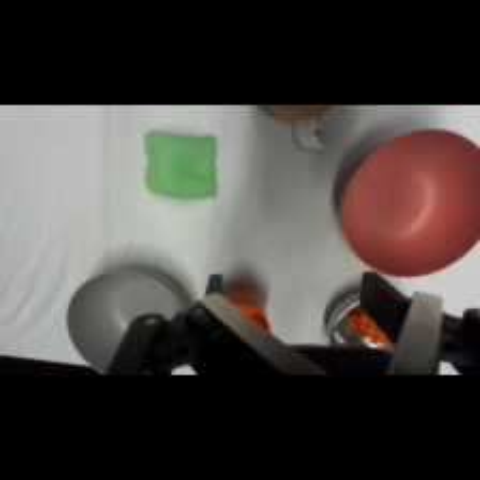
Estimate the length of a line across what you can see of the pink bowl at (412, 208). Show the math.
Physical size ≈ 17.2 cm
Edge pixels: (410, 133), (410, 275)
Apparent size = 275 − 133 = 142 px
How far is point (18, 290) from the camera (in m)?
0.416
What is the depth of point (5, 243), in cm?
39.5
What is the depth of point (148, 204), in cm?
37.2
